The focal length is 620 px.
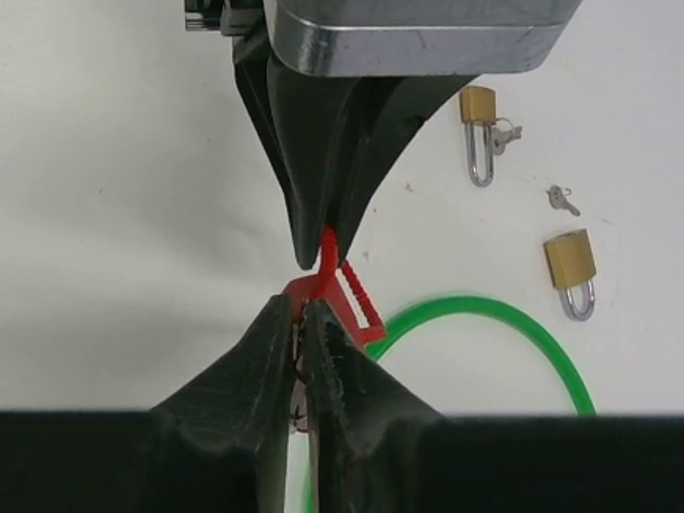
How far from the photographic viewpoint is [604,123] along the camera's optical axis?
1.913 ft

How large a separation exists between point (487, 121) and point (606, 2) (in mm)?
260

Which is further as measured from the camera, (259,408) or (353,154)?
(353,154)

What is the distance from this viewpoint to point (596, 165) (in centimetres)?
56.6

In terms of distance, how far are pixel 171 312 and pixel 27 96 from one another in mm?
123

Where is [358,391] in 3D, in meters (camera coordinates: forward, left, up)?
(0.089, -0.002, -0.019)

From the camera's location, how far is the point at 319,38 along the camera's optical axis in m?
0.07

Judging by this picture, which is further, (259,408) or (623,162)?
(623,162)

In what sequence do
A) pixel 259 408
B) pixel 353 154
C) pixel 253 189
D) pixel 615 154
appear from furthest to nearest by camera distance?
1. pixel 615 154
2. pixel 253 189
3. pixel 353 154
4. pixel 259 408

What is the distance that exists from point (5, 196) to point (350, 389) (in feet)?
0.77

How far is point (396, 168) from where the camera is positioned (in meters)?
0.41

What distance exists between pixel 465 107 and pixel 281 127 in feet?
1.06

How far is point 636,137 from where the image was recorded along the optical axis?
61.5cm

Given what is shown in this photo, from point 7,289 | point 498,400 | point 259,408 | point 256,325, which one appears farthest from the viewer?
point 498,400

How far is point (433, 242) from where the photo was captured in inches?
16.79

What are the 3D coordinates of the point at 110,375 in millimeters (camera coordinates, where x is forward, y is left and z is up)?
(284, 109, -56)

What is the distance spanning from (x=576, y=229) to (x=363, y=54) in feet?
1.63

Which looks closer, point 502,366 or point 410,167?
point 410,167

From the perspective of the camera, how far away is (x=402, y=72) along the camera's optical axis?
82mm

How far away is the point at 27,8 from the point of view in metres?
0.28

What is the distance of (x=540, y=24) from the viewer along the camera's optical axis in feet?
0.26

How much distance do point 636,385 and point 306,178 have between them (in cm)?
49.3

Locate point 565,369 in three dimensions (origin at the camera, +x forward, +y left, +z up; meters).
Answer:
(0.492, -0.173, -0.088)
